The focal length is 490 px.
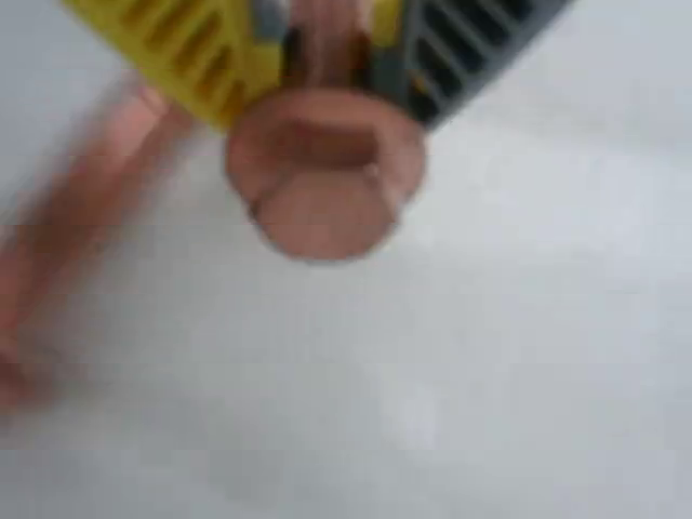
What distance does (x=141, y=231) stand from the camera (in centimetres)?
16.2

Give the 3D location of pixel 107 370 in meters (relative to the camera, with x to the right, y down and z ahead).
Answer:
(-0.089, 0.041, 0.183)

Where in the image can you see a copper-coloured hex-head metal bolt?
[323,178]

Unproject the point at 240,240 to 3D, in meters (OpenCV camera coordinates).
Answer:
(-0.035, -0.006, 0.163)

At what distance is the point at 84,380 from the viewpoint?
0.605 feet

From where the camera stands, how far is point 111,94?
0.146 meters

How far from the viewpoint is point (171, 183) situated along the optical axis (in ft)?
0.513

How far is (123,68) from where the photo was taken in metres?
0.144

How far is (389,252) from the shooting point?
0.163 meters

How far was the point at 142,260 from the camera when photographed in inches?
6.53

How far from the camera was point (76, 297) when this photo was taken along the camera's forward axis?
0.565 feet
